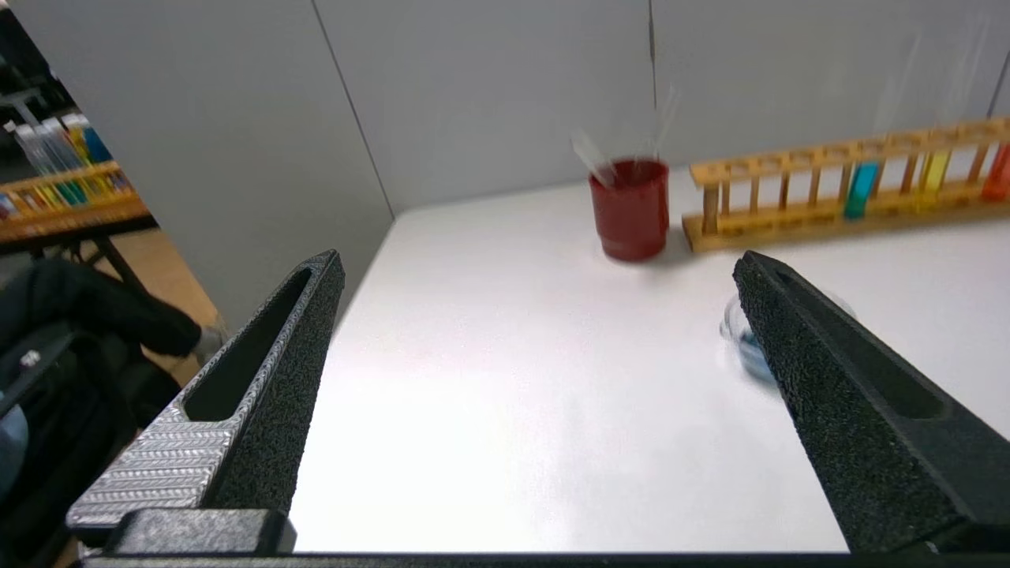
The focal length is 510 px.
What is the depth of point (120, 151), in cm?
80.8
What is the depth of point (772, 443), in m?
0.340
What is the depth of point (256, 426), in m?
0.079
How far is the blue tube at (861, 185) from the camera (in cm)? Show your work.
Physical size ≈ 5.8 cm
Edges: (851, 218), (869, 162)
Apparent size = √((869 − 851)² + (218 − 162)²) = 59 px
Distance = focal length × physical size / apparent size = 510 × 5.8 / 59 = 50.1 cm
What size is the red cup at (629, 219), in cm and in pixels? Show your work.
Physical size ≈ 11.2 cm
Edges: (629, 159), (629, 260)
Apparent size = 260 − 159 = 101 px
